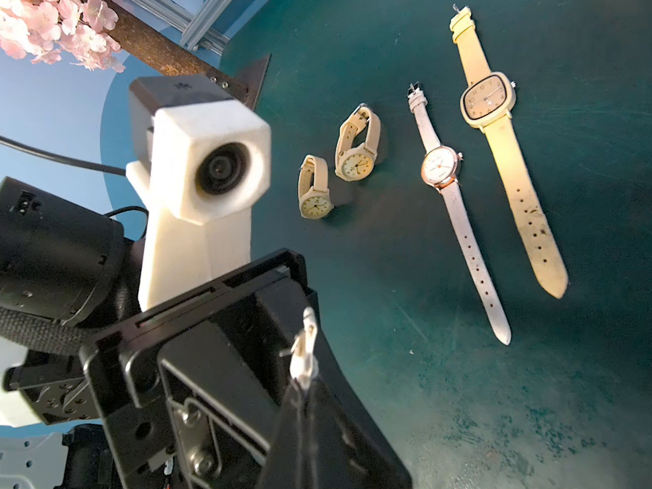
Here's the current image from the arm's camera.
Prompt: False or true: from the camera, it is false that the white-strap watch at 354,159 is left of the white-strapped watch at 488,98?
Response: false

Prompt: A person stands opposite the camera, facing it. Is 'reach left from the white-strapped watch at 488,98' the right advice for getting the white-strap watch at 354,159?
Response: no

